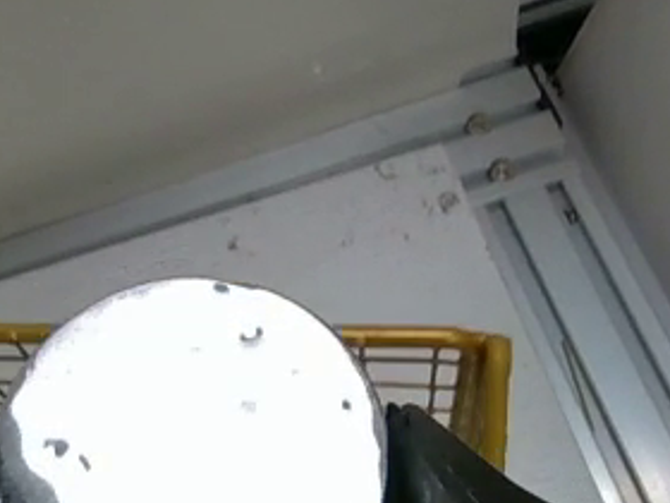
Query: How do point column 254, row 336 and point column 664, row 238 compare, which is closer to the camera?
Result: point column 254, row 336
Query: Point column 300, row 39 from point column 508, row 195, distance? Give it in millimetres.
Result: 127
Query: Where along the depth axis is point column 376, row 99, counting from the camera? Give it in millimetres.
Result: 491
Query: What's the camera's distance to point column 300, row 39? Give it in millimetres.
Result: 438
